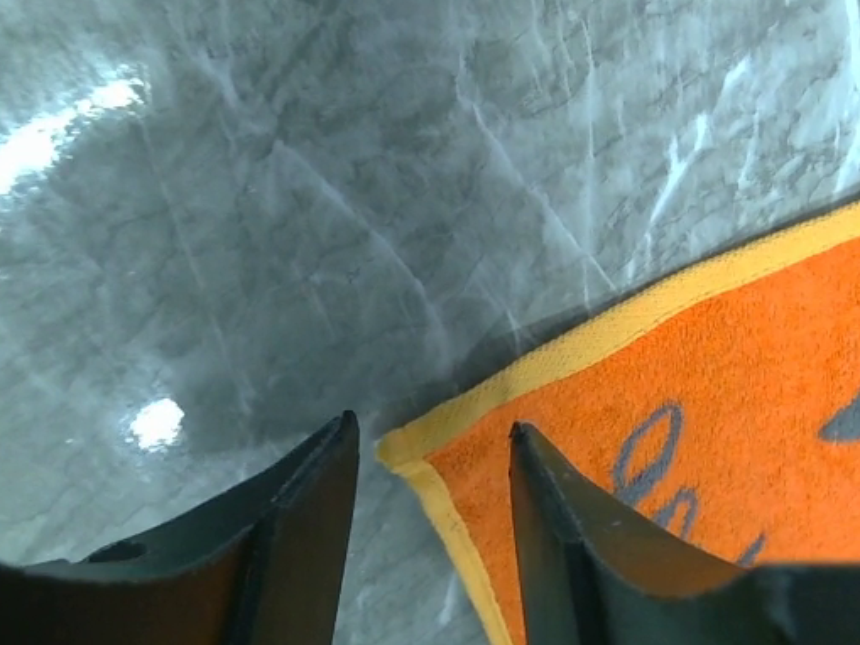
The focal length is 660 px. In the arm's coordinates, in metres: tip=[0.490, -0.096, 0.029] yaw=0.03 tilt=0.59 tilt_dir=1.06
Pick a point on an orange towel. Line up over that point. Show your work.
Orange towel: at (793, 401)
Where the gripper would land: (419, 411)
Error right in the image ≈ 0.118 m
Error up in the image ≈ -0.015 m
Image right, in the arm's axes = (cos(yaw), sin(yaw)) = (cos(0.03), sin(0.03)) = (1.000, 0.030)
Image up, in the arm's axes = (-sin(yaw), cos(yaw)) = (-0.030, 1.000)
Move = error right × image right + error up × image up = 0.118 × (1.000, 0.030) + (-0.015) × (-0.030, 1.000) = (0.118, -0.011) m
New position = tip + move = (0.490, -0.096) + (0.118, -0.011) = (0.608, -0.107) m
Length of the move = √(0.118² + (-0.011)²) = 0.119 m
Lined up before moving (within 0.02 m)? 0.119 ≥ 0.02, so no
